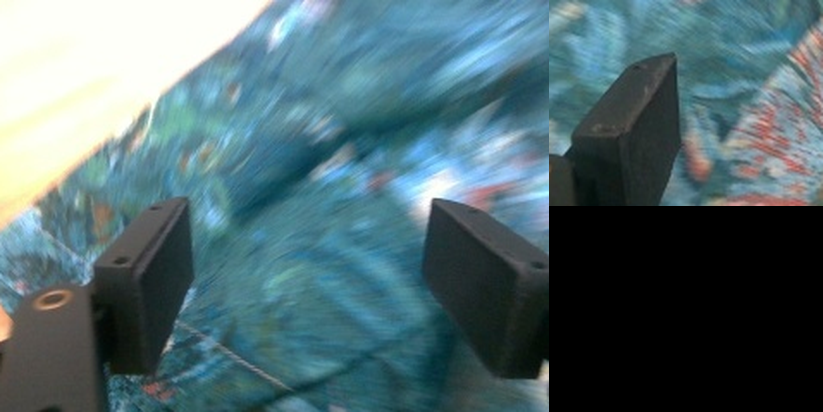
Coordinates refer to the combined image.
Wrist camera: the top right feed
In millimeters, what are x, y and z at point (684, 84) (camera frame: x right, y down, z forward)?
(0, -6, 134)

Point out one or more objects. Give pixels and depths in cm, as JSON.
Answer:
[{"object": "shirt", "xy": [813, 170], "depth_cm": 11.6}]

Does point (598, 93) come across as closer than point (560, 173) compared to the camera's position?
No

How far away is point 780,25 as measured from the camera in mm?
132

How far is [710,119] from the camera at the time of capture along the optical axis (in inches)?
4.99

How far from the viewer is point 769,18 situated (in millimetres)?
134

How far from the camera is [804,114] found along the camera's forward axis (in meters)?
0.122

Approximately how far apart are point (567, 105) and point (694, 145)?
0.043m

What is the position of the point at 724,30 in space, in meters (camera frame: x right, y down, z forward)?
(0.012, -0.023, 0.137)

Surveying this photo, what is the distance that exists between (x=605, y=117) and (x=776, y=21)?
74mm

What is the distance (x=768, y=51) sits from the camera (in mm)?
130

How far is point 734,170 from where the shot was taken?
12.1cm

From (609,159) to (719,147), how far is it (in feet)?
0.181

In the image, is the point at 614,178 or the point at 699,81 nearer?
the point at 614,178

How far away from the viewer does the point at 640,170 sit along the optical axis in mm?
78

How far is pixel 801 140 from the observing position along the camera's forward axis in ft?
0.393
